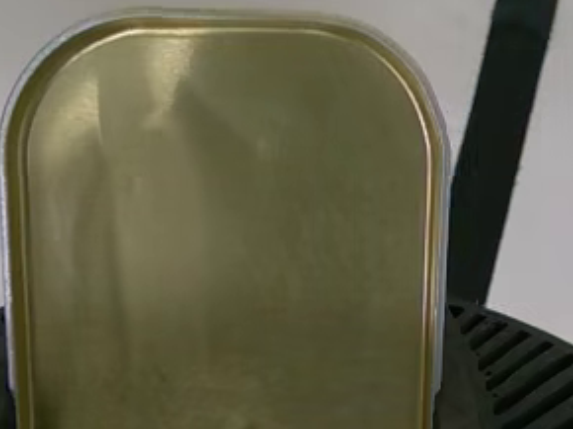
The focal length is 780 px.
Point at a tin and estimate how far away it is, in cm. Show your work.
Location: (218, 224)
Opposite edges: (10, 377), (435, 377)
Span in pixels = 435 - 10 = 425 px
Physical span ~ 5.2 cm
Distance from the camera = focal length * physical span / span in pixels = 780 * 5.2 / 425 = 9.5 cm
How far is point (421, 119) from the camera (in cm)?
9.2
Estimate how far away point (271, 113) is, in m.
0.092
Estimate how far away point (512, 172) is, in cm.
23.5
